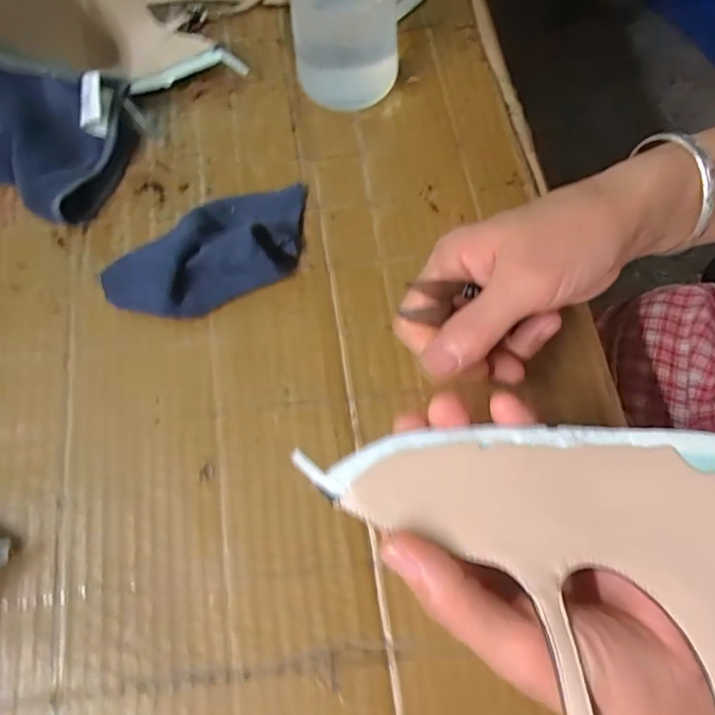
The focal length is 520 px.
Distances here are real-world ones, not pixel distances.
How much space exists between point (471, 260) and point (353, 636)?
17.9 cm

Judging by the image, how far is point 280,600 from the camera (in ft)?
0.800

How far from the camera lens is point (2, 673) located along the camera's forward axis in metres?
0.236

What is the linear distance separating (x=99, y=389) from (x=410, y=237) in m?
0.193

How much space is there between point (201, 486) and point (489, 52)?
0.337m

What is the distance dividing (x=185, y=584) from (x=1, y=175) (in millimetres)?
265

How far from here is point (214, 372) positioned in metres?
0.282

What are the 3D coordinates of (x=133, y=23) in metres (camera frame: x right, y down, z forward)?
(-0.150, -0.223, 0.352)

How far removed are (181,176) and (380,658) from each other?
29.2 centimetres

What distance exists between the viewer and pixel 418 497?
190 millimetres

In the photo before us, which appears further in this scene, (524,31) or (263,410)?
(524,31)

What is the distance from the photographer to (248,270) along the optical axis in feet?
0.945

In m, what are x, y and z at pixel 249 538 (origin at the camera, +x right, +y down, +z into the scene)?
(-0.052, 0.088, 0.254)

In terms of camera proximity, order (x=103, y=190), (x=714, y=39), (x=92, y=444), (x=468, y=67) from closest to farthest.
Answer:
(x=92, y=444), (x=103, y=190), (x=468, y=67), (x=714, y=39)

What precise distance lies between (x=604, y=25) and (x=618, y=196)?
1571mm

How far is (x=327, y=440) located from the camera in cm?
26.8

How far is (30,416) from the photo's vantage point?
0.905 ft

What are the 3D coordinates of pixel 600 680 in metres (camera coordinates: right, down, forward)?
(0.077, 0.103, 0.166)

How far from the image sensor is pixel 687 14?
1.365m

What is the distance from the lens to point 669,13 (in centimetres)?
137.6

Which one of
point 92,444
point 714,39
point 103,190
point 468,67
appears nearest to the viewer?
point 92,444

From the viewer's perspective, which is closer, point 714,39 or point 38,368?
point 38,368
